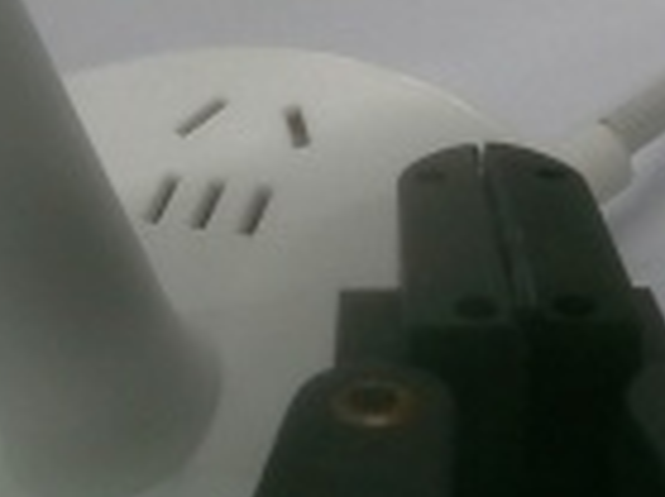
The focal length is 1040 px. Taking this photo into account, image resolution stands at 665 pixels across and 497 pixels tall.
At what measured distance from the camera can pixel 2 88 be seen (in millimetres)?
75

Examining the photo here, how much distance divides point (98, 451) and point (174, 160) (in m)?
0.04

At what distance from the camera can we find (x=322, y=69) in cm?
14.1

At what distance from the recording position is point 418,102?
0.13m

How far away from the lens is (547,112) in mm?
167

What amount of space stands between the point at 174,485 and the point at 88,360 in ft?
0.06

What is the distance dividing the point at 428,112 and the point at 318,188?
18mm

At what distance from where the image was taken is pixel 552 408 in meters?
0.07

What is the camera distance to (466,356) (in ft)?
0.24

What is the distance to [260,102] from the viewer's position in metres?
0.14

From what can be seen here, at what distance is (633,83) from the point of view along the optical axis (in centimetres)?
16.7

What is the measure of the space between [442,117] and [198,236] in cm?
3.4

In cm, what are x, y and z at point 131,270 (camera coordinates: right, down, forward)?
(-1.8, 0.2, 9.6)

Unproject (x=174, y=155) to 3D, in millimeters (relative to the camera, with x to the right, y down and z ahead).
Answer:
(-20, -12, 136)

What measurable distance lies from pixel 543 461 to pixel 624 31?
118 mm

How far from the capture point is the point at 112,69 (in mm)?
150

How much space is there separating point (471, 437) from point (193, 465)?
0.04 metres

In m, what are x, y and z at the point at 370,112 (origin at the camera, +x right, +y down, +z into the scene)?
(0.005, -0.018, 0.134)
